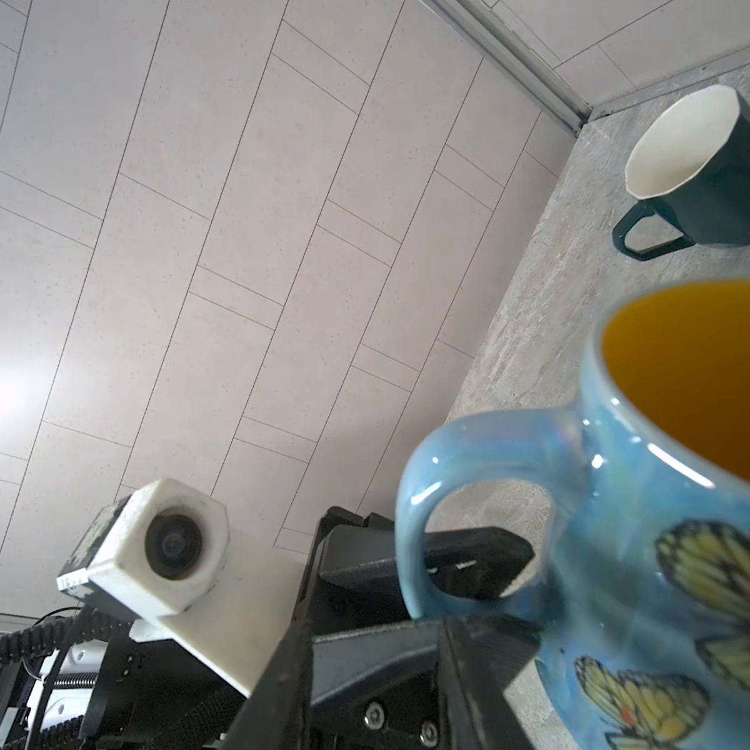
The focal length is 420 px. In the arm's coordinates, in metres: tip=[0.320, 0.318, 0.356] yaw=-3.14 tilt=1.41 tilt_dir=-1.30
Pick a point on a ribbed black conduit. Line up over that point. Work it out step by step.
Ribbed black conduit: pixel (34, 642)
Where the gripper would land: (519, 677)
Offset right in the picture ~ -0.104 m
Offset up in the picture ~ 0.018 m
Picture right, in the arm's axes = (cos(yaw), sin(yaw)) = (cos(-3.14), sin(-3.14)) = (-1.000, -0.002)
Picture up, in the arm's axes = (-sin(yaw), cos(yaw)) = (0.002, -1.000)
Move = offset right * picture right + offset up * picture up = -0.104 * (-1.000, -0.002) + 0.018 * (0.002, -1.000) = (0.104, -0.018) m
Goal = tip + move = (0.320, 0.318) + (0.104, -0.018) = (0.424, 0.300) m
Distance to move = sqrt(0.104**2 + (-0.018)**2) = 0.106 m
Lined up to begin with (within 0.02 m)? 0.106 >= 0.02, so no
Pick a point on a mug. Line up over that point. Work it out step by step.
Mug: pixel (705, 170)
Where the gripper would land: (519, 677)
Offset right in the picture ~ 0.132 m
Offset up in the picture ~ 0.301 m
Picture right, in the arm's axes = (cos(yaw), sin(yaw)) = (cos(-3.14), sin(-3.14)) = (-1.000, -0.002)
Picture up, in the arm's axes = (-sin(yaw), cos(yaw)) = (0.002, -1.000)
Move = offset right * picture right + offset up * picture up = 0.132 * (-1.000, -0.002) + 0.301 * (0.002, -1.000) = (-0.131, -0.301) m
Goal = tip + move = (0.320, 0.318) + (-0.131, -0.301) = (0.189, 0.017) m
Distance to move = sqrt((-0.131)**2 + (-0.301)**2) = 0.328 m
Lined up to begin with (within 0.02 m)? 0.328 >= 0.02, so no
